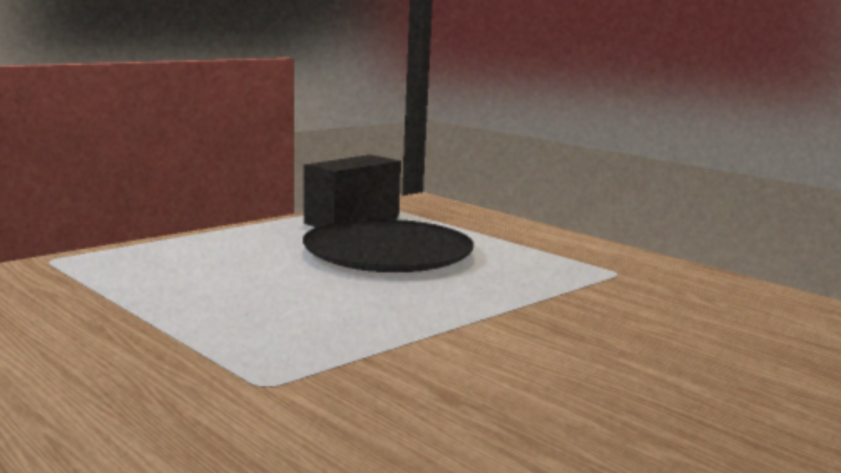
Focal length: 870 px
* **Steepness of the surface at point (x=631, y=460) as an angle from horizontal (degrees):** 0
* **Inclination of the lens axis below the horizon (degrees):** 15
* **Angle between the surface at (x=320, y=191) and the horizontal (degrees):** 90
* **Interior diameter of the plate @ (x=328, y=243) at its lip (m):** 0.172
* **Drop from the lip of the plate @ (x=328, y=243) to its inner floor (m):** 0.011
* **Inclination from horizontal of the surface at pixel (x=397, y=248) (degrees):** 0
